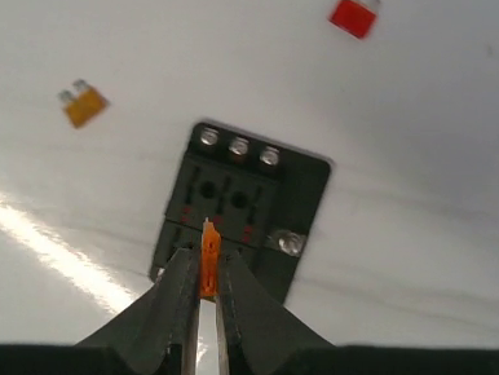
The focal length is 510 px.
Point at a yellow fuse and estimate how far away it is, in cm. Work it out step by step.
Pixel: (82, 105)
Edges: (66, 113), (96, 90)
Apparent size = √((96 - 66)² + (113 - 90)²) = 38 px
Physical size ≈ 1.9 cm
Depth = focal length · physical size / apparent size = 510 · 1.9 / 38 = 25.5 cm
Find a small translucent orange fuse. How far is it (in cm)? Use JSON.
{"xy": [211, 241], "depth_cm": 14.3}
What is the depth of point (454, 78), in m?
0.23
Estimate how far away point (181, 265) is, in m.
0.12
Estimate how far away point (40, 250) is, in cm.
26.7
